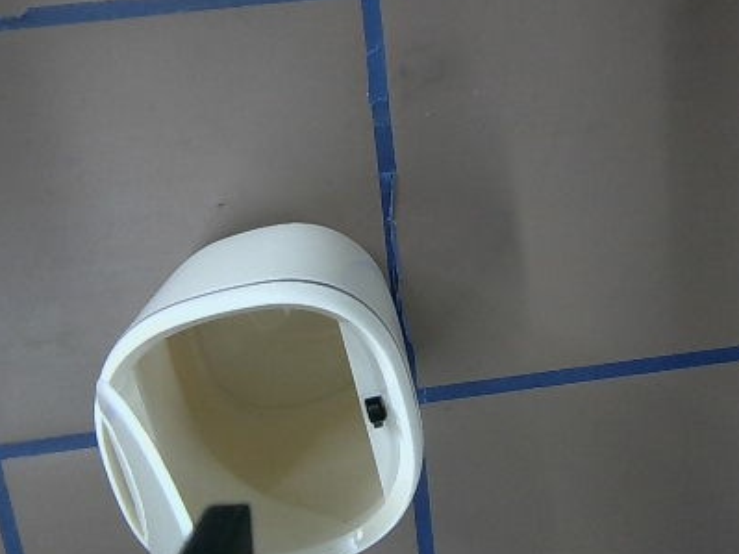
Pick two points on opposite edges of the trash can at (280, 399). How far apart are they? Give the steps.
Real size ≈ 12.8 cm
Edge pixels: (98, 446), (407, 368)
Size in pixels = √((407 - 98)² + (446 - 368)²) = 319 px
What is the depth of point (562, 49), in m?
0.461
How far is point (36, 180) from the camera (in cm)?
45.0
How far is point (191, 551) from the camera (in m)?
0.127
